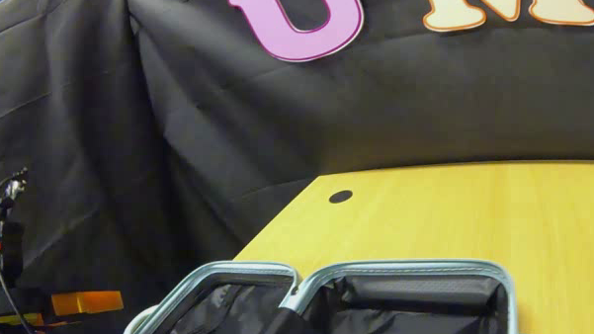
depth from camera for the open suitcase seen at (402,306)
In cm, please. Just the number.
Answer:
32.0
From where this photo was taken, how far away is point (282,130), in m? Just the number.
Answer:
0.778
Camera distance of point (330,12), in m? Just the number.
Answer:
0.600
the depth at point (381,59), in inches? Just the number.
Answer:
24.0
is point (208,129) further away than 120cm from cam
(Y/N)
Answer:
N
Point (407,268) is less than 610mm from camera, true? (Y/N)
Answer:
Y
